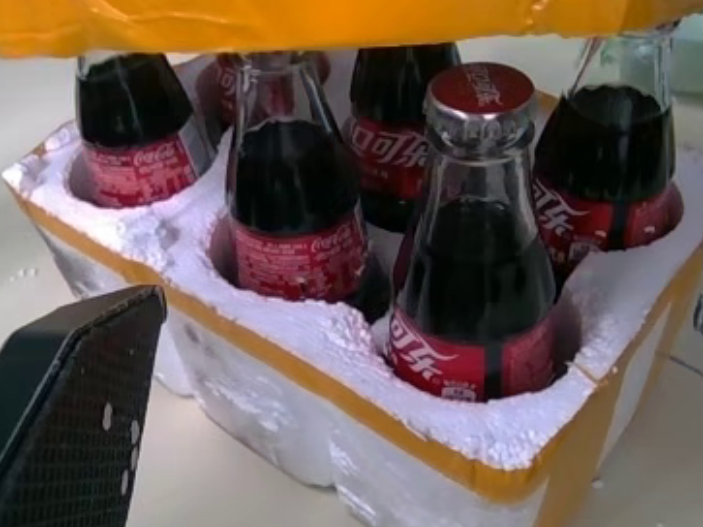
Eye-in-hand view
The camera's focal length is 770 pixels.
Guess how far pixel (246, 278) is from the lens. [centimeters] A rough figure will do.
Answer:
The range from the camera to pixel (246, 278) is 27 cm.
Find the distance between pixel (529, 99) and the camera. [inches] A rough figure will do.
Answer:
Pixel (529, 99) lies at roughly 7 in from the camera.
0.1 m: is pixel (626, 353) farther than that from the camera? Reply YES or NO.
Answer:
YES.
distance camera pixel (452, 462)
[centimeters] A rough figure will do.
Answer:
The range from the camera to pixel (452, 462) is 21 cm.
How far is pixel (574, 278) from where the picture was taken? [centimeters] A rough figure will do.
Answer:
The depth of pixel (574, 278) is 25 cm.
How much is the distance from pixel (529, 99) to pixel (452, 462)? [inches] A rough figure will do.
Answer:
The straight-line distance between pixel (529, 99) and pixel (452, 462) is 4 in.
